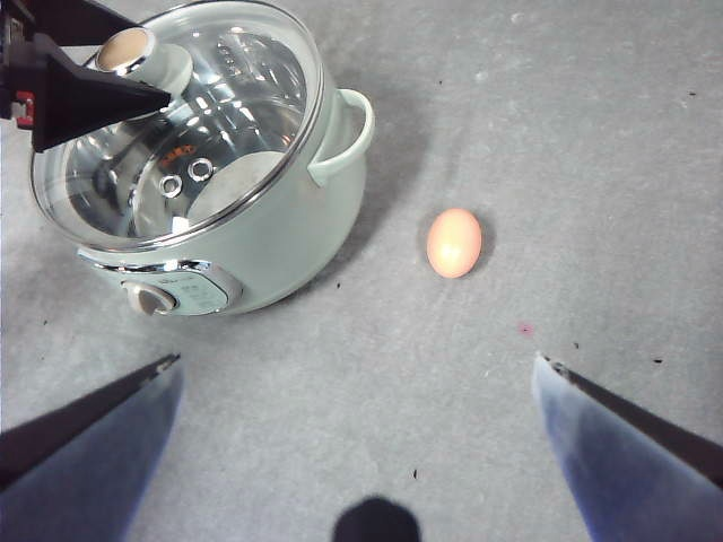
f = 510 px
Input: Is the egg located at 455,232 positioned to the left or right of the gripper in this frame?
Output: right
Input: Which way should I jog the tool to line it up with the lid located at 141,183, left or right?
Output: left
Input: How much more must the gripper move forward for its fingers to be level with the lid located at 141,183? In mm, please. Just the number.
Output: 327
